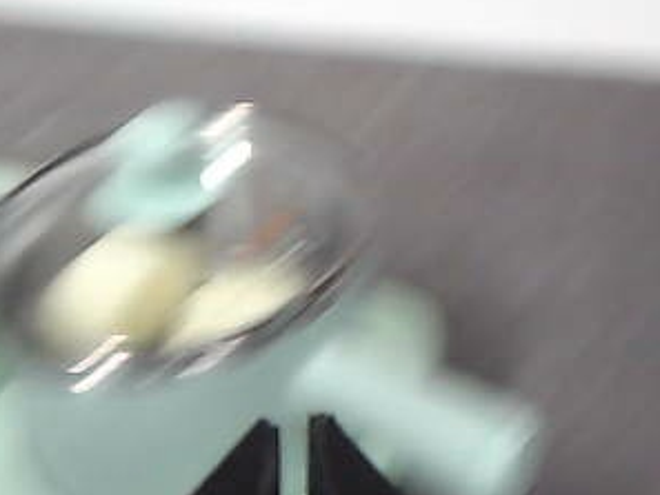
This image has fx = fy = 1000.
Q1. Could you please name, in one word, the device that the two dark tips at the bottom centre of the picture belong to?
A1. Gripper

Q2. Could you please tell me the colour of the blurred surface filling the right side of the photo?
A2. Greyish brown

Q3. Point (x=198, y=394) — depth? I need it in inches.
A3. Estimated at 13.5 inches.

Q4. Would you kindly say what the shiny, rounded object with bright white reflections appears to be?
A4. It looks like a clear or metallic bowl-shaped object, though it is too blurred to be certain.

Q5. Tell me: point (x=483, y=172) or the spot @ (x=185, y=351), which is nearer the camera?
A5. The spot @ (x=185, y=351), by the look of it.

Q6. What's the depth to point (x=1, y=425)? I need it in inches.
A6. It's 17.3 inches away.

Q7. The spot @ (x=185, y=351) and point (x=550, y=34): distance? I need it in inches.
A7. Straight line: 21.6 inches.

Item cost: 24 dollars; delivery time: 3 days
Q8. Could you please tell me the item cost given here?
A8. 24 dollars

